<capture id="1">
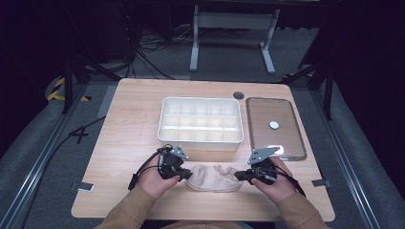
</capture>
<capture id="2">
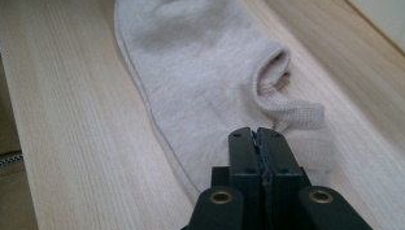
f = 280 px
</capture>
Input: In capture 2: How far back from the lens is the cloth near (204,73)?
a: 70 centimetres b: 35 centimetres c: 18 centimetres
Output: c: 18 centimetres
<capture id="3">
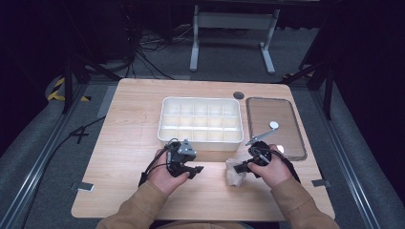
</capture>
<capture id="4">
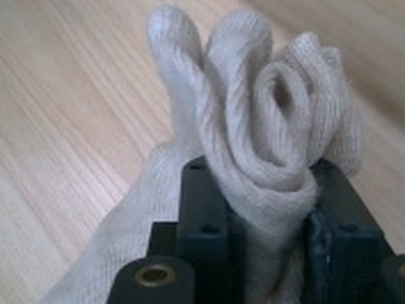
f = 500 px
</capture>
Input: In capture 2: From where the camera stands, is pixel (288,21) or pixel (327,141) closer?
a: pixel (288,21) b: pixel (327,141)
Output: b: pixel (327,141)
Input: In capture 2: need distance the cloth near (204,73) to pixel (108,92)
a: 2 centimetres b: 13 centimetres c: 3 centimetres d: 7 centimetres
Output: d: 7 centimetres
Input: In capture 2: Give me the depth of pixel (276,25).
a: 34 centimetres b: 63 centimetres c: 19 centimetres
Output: c: 19 centimetres
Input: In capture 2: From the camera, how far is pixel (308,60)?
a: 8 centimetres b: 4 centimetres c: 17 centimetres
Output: c: 17 centimetres
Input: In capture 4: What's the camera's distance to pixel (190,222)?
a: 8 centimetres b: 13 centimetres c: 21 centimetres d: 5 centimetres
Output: a: 8 centimetres
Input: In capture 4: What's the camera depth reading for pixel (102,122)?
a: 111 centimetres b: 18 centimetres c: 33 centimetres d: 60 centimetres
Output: b: 18 centimetres
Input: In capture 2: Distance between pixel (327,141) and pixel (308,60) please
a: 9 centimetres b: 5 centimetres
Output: b: 5 centimetres
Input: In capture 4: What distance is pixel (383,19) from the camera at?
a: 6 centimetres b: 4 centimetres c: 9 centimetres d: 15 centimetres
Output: d: 15 centimetres
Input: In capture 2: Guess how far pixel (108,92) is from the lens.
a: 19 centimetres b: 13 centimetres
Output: a: 19 centimetres
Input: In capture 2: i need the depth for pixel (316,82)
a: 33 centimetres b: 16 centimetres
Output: b: 16 centimetres
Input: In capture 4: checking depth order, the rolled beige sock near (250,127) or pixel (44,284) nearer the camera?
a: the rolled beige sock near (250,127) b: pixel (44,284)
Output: a: the rolled beige sock near (250,127)
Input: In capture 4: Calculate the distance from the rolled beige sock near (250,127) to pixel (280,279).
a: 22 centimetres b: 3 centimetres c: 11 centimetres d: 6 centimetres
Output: b: 3 centimetres
